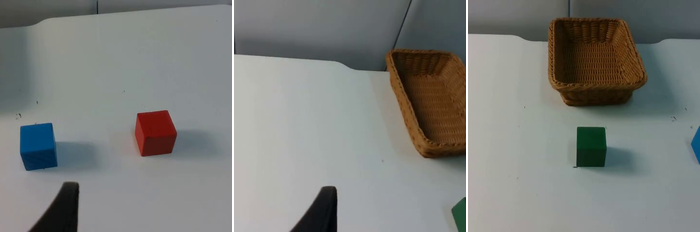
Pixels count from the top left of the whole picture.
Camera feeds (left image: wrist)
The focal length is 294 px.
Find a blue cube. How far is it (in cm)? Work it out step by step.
Position in the image: (38, 145)
Edges: (34, 124), (40, 168)
Apparent size = √((40 − 34)² + (168 − 124)²) = 44 px
Actual size ≈ 6.9 cm
Distance from the camera = focal length × actual size / apparent size = 294 × 6.9 / 44 = 46.1 cm
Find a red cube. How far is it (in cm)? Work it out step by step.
Position in the image: (156, 133)
Edges: (153, 111), (157, 154)
Apparent size = √((157 − 153)² + (154 − 111)²) = 43 px
Actual size ≈ 6.6 cm
Distance from the camera = focal length × actual size / apparent size = 294 × 6.6 / 43 = 45.1 cm
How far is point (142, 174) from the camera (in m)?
0.443
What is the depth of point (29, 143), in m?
0.426
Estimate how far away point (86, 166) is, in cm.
45.5
